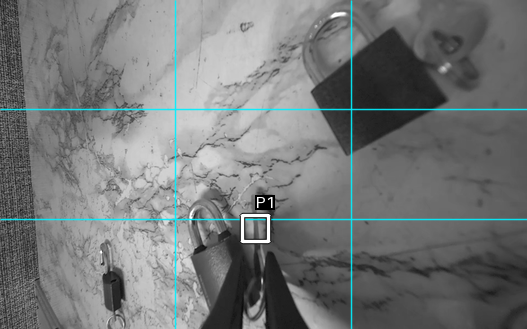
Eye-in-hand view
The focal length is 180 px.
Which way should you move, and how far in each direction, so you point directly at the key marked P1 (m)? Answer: Right: 0.001 m / up: 0.008 m.
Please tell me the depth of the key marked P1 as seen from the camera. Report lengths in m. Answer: Approximately 0.103 m.
